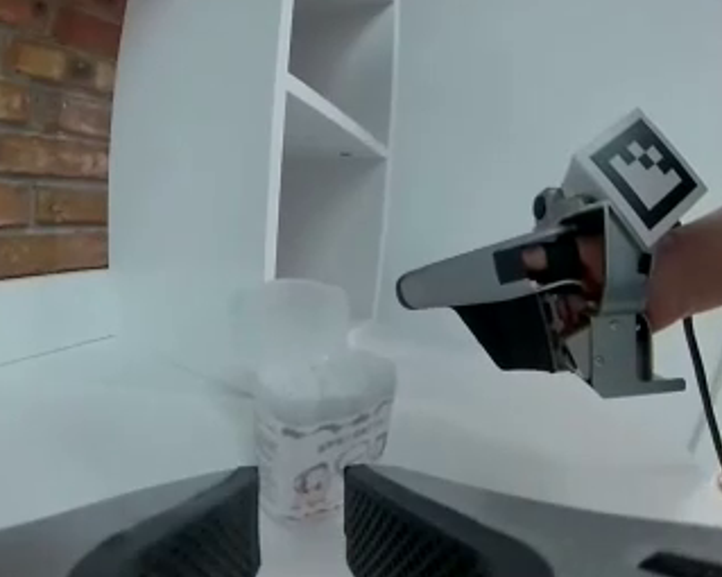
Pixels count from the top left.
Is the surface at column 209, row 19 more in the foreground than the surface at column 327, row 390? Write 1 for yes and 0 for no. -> 0
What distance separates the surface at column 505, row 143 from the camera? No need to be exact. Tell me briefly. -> Close to 58 centimetres.
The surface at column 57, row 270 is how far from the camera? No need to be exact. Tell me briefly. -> Somewhere near 33 centimetres.
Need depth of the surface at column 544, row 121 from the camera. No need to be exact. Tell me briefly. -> The camera is 56 centimetres from the surface at column 544, row 121.
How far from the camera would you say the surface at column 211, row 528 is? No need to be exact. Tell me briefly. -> 7 centimetres from the camera.
